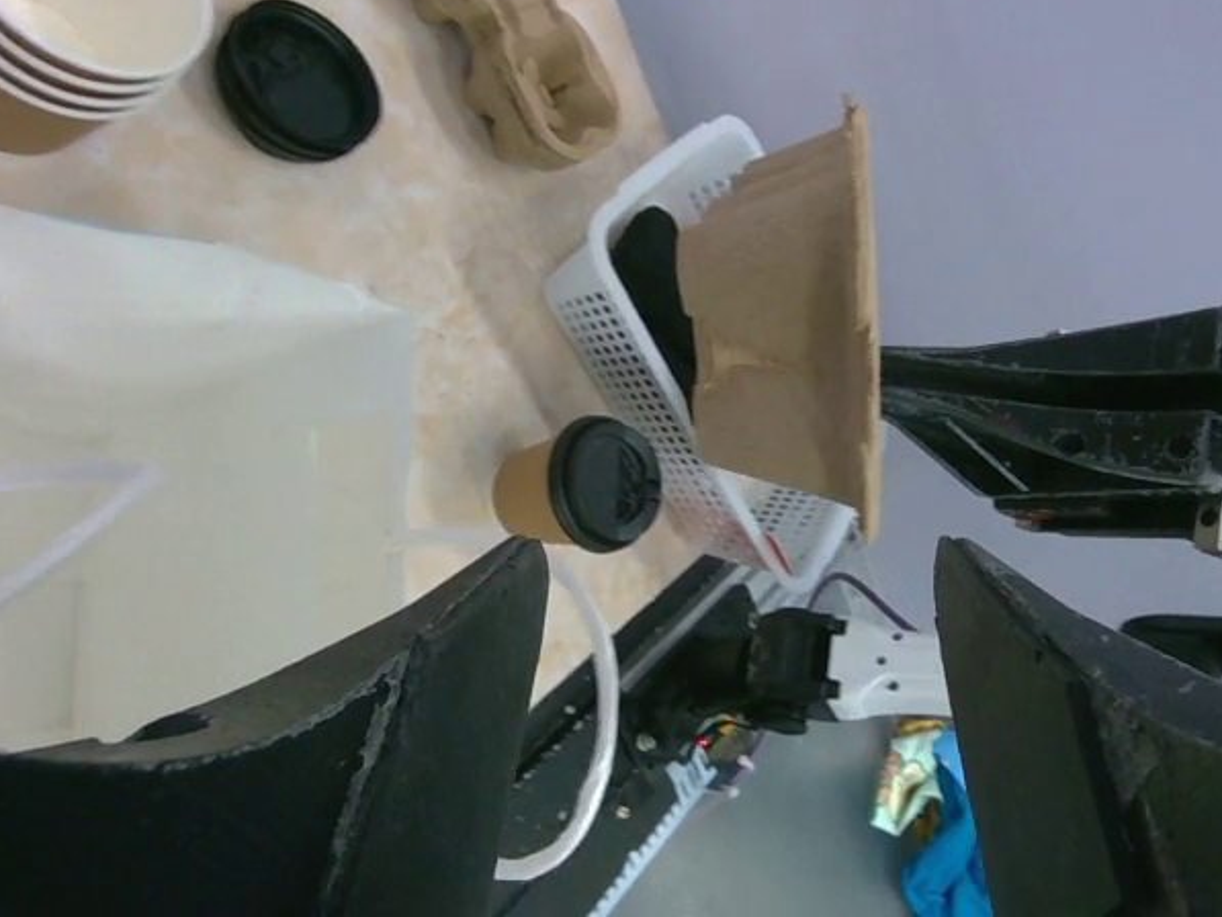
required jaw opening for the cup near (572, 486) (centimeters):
11
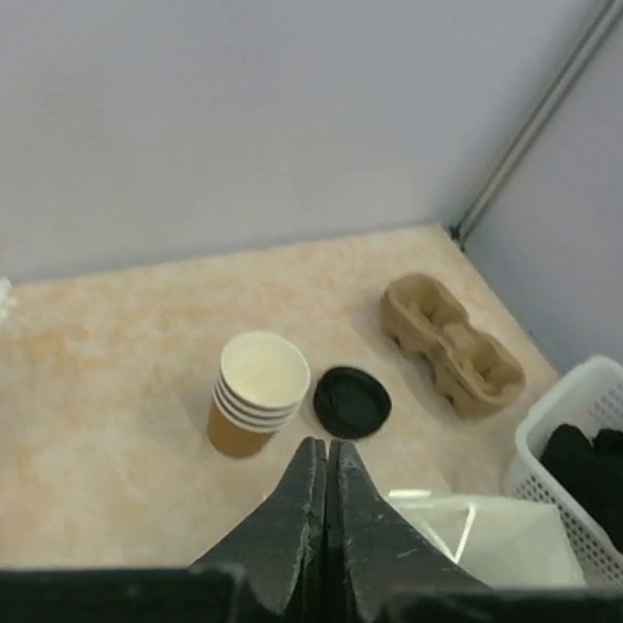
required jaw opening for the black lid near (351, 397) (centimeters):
9
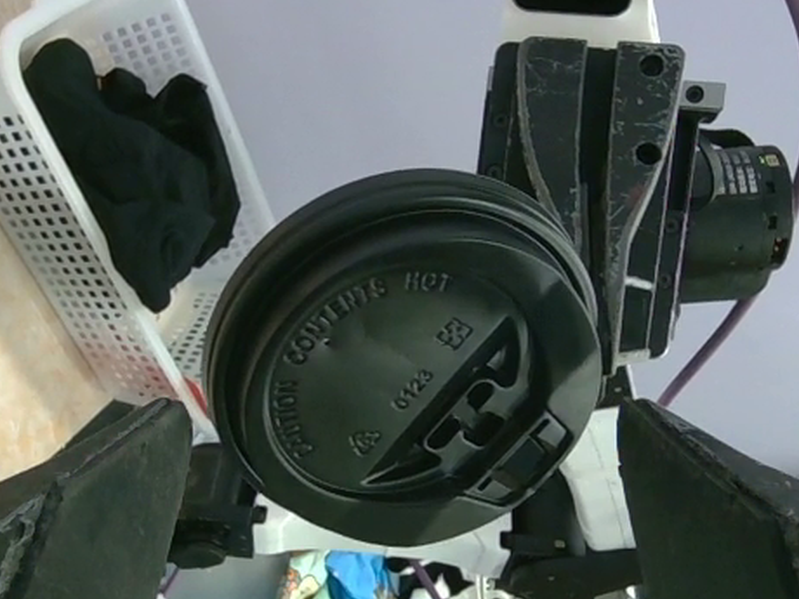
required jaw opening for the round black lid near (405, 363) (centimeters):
8
